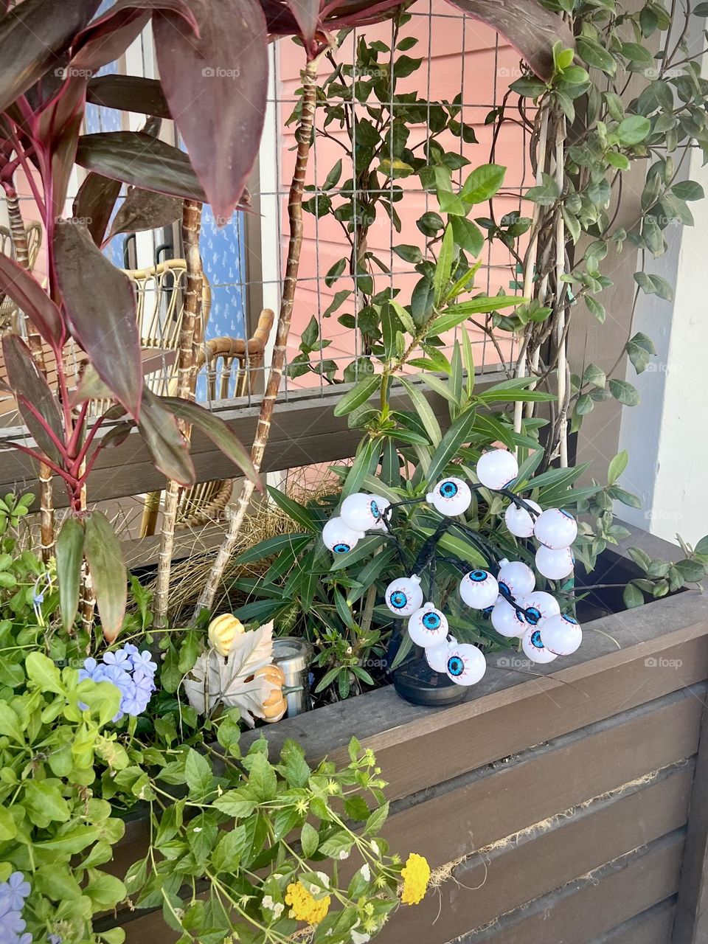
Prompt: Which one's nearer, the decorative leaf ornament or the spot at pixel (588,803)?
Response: It looks like the decorative leaf ornament is nearer.

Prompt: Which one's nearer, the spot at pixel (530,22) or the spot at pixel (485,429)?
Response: It looks like the spot at pixel (530,22) is nearer.

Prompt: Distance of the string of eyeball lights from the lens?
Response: It's about 1.73 metres away.

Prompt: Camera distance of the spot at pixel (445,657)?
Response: It's 1.74 metres away.

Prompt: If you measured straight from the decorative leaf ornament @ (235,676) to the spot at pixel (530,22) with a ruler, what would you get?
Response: 0.92 metres or so.

